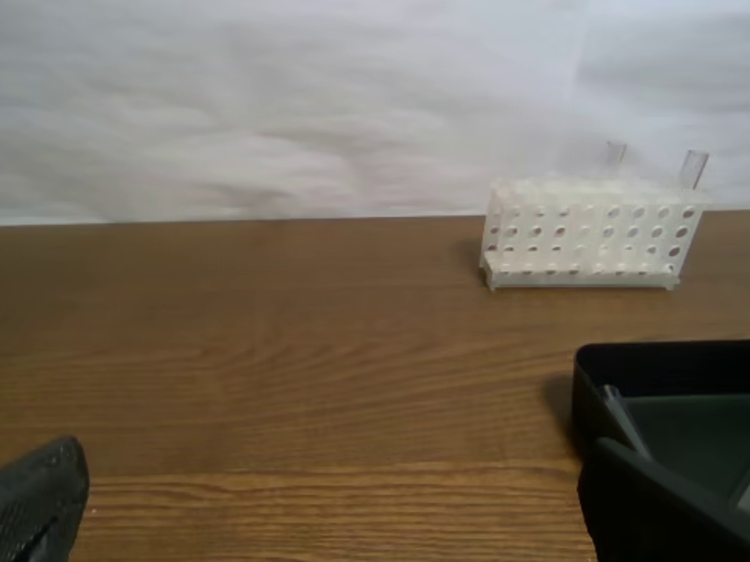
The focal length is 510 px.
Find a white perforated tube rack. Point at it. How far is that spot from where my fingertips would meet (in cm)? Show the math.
Where the fingertips would meet: pixel (332, 469), depth ≈ 9.7 cm
White perforated tube rack: pixel (578, 231), depth ≈ 46.0 cm
Forward = object depth − fingertip depth = 46.0 − 9.7 = 36.3 cm
Right of the fingertips ≈ 22.6 cm
Down from the fingertips ≈ -8.2 cm
Distance = √(forward² + right² + down²) = √(36.3² + 22.6² + (-8.2)²) = 43.5 cm
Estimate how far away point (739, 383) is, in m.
0.349
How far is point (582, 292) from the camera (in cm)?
48.0
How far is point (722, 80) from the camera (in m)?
0.567
